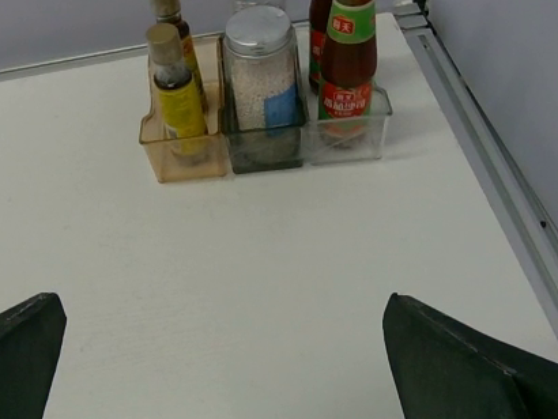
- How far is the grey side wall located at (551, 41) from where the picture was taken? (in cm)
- 51.3 cm
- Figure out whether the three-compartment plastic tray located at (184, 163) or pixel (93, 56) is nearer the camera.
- the three-compartment plastic tray located at (184, 163)
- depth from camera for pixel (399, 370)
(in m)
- 0.137 m
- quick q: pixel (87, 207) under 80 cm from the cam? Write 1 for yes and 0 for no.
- 1
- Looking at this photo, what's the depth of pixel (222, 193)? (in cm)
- 54.3 cm
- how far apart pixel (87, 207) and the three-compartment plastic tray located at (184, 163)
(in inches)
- 4.4 in
